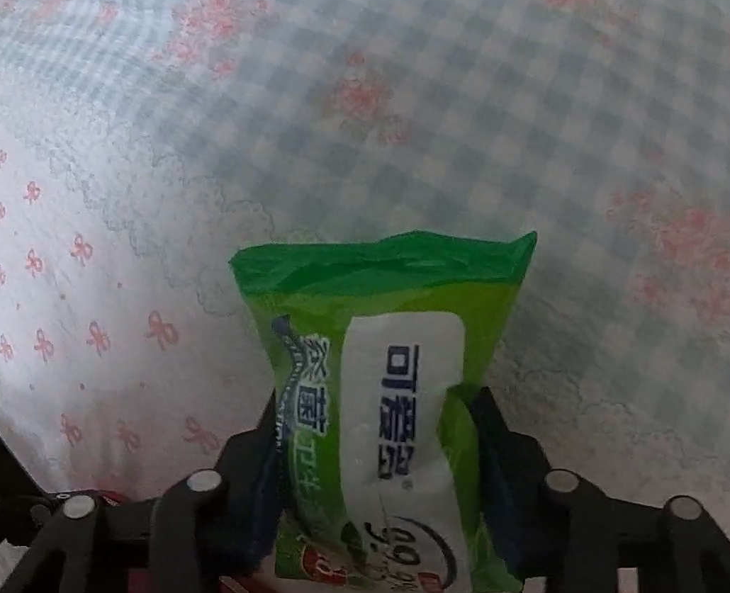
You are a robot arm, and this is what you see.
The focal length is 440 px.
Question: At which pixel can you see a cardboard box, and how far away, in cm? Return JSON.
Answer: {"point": null, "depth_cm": null}

Question: How much distance lies between the surface at x=48, y=108 and the green plastic wet-wipe pack at x=385, y=426, point to point, in cm? Return JSON.
Answer: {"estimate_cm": 27.0}

Question: Need depth of the surface at x=182, y=45 from the camera. Give it in cm. Return JSON.
Answer: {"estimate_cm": 19.1}

Question: From the surface at x=412, y=72, how far is the surface at x=342, y=309, in cm? Return JSON.
Answer: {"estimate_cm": 12.8}

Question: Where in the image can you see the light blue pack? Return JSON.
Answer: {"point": null}

